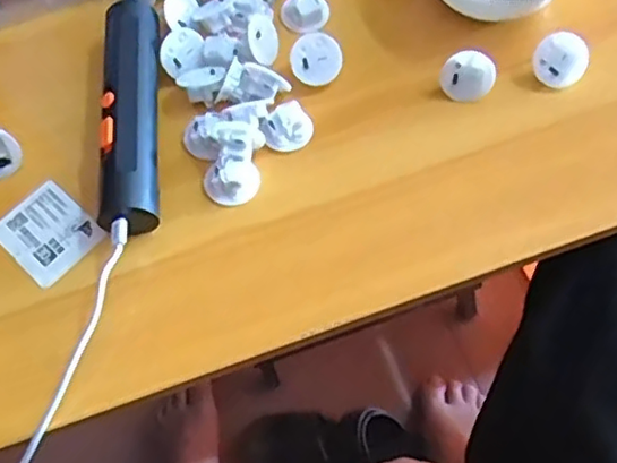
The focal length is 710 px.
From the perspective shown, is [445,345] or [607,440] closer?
[607,440]

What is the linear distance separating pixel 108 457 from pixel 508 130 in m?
0.560

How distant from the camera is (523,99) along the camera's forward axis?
0.460 meters

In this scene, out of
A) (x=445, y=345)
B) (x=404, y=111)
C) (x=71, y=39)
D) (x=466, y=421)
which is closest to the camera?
(x=404, y=111)

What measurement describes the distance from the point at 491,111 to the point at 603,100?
79mm

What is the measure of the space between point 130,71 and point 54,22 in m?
0.110

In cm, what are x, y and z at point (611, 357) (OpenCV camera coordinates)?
(19.2, 7.9, 45.1)

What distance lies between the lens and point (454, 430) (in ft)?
2.581

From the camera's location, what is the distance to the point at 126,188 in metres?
0.408

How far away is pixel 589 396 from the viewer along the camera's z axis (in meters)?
0.448

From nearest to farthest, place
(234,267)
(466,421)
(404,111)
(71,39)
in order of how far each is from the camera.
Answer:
(234,267) < (404,111) < (71,39) < (466,421)

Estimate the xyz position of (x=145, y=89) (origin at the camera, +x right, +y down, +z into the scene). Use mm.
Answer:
(-102, -88, 446)

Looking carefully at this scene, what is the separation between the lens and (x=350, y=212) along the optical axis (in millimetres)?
433

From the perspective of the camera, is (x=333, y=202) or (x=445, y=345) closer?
(x=333, y=202)

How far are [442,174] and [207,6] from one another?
198 mm

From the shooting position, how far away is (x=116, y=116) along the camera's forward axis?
430 mm

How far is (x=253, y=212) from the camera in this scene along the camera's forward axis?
0.433 meters

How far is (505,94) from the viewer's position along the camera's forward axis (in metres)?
0.460

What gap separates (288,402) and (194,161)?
480mm

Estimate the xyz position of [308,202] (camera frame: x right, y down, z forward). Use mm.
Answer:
(0, -18, 437)

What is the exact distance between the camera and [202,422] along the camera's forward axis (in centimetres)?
79.7

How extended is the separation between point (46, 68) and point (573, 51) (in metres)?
0.358

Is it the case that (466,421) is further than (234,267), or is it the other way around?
(466,421)
